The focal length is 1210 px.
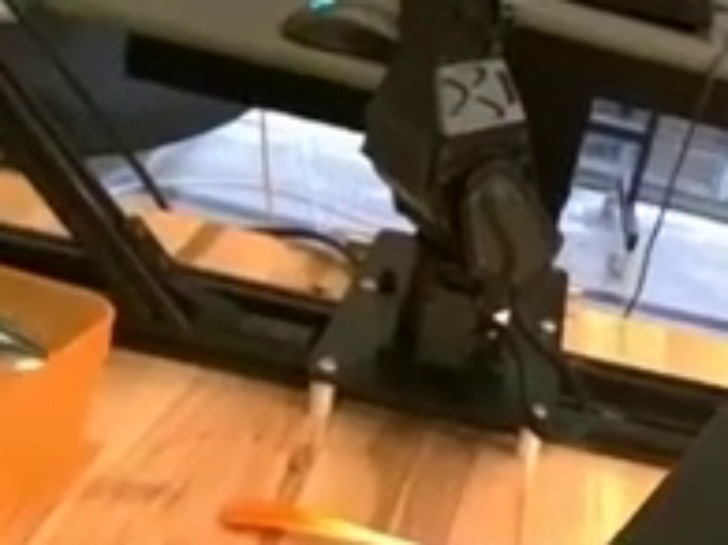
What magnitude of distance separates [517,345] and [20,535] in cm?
25.1

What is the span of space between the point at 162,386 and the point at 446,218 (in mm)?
162

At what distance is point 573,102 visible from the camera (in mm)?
1007

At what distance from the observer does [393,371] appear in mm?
646

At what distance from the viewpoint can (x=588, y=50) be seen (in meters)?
0.983

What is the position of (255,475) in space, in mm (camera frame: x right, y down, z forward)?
(-44, 92, 576)

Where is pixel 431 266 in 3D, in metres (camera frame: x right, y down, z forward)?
(0.037, -0.003, 0.631)

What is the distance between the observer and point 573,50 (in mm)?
986

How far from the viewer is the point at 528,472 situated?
61.1 centimetres

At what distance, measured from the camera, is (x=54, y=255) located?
0.693 meters

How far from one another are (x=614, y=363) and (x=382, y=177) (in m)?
0.191

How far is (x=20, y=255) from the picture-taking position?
695 millimetres

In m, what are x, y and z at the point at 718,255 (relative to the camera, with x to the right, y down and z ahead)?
(1.003, -0.046, 3.324)

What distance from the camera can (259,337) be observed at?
0.660 metres

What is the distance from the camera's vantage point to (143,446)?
1.925 feet
